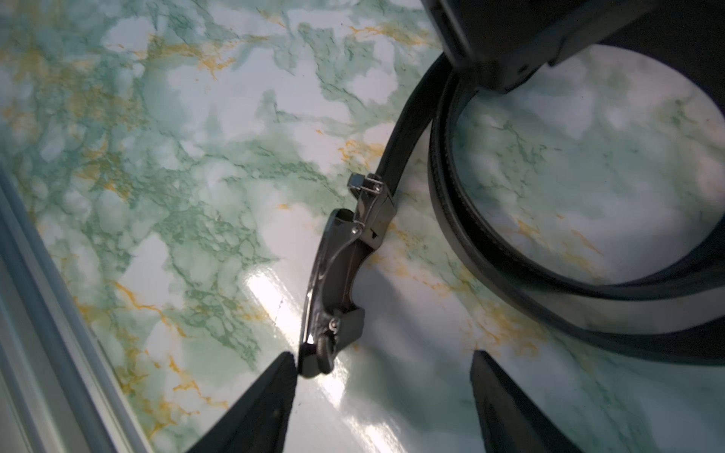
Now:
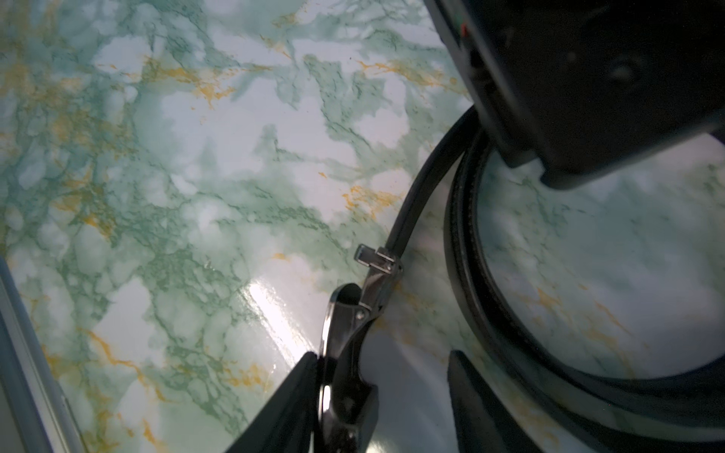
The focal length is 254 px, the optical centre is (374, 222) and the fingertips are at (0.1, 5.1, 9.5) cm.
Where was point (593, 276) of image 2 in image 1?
[569, 206]
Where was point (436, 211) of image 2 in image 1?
[423, 156]
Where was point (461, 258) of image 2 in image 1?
[440, 179]
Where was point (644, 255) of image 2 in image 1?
[616, 185]
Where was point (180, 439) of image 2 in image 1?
[202, 368]
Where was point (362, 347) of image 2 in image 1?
[356, 275]
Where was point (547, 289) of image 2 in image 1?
[526, 220]
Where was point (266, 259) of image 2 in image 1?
[271, 209]
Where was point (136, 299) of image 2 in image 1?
[155, 252]
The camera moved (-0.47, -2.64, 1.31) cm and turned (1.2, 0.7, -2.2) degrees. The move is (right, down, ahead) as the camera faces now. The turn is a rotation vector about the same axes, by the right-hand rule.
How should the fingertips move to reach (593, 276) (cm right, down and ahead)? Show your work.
Match in image 1: (569, 206)
Lens distortion: small
With the camera's turn undone = (569, 206) rotated by (-1.2, -0.7, 2.2) degrees = (564, 219)
Disparity in y = 219 - 276 = -57 px
Pixels from centre = 219 - 222 = -3 px
Depth = (focal length * move down - pixels from centre * move ahead) / disparity = (254 * (-2.64) - (-3) * 1.31) / (-57) = (-670.56 - (-3.93)) / (-57) = -666.63 / (-57) = 11.7 cm
Right of the camera: about 10.1 cm
Down from the camera: about 2.3 cm
Offset = (right, down, depth) - fingertips = (10.1, 2.3, 11.7) - (0.1, 5.1, 9.5) = (10.0, -2.8, 2.2) cm
Between the fingers? no
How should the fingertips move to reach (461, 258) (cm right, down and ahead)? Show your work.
Match in image 1: (440, 179)
Lens distortion: small, but non-square pixels can throw off triangulation
Depth by eye: about 11.3 cm
Right of the camera = (x - centre x) * depth / focal length = (461 - 374) * 11.3 / 254 = 3.9 cm
Down from the camera = (y - centre y) * depth / focal length = (258 - 222) * 11.3 / 254 = 1.6 cm
Offset = (right, down, depth) - fingertips = (3.9, 1.6, 11.3) - (0.1, 5.1, 9.5) = (3.8, -3.5, 1.8) cm
Between the fingers? no
